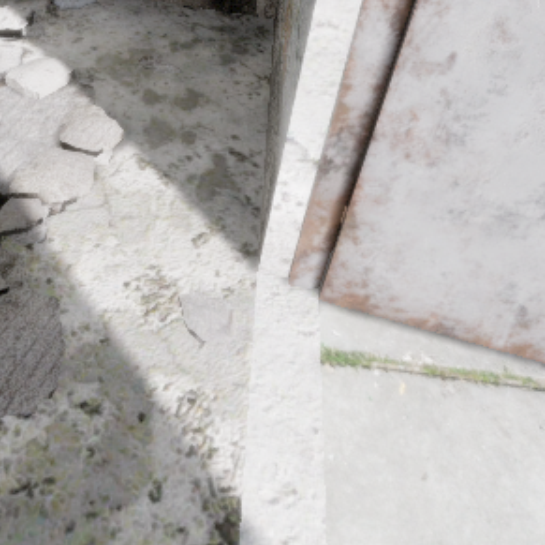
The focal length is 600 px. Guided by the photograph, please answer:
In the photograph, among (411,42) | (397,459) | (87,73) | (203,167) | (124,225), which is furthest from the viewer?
(87,73)

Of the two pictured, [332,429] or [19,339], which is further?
[332,429]

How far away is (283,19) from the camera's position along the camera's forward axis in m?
2.28

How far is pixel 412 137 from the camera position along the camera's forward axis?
1.43 m

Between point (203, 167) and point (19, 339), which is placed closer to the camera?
point (19, 339)

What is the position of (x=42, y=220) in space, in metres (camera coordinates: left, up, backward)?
(0.76, 0.18, -1.94)

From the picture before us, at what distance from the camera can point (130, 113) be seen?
7.87ft

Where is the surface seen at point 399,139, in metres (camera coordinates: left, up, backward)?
(-0.31, 0.33, -1.44)

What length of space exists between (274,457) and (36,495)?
0.56 meters

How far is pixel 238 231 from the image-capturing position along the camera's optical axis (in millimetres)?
2081

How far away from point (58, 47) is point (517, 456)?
2.41 metres

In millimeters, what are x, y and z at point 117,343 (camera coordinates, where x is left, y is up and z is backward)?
(441, -183, -1743)

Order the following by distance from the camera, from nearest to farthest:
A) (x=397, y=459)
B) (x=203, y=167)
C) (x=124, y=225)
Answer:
(x=397, y=459)
(x=124, y=225)
(x=203, y=167)

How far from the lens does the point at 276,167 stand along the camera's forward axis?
5.75ft

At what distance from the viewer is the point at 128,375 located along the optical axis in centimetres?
169

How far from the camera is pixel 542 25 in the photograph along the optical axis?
116 centimetres

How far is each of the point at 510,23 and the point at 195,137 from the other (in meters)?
1.44

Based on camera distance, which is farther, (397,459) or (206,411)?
(397,459)

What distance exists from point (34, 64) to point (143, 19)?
764 mm

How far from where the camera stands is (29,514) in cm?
145

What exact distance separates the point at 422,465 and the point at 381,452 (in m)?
0.11

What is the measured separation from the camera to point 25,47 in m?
2.58

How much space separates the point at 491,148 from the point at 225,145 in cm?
121
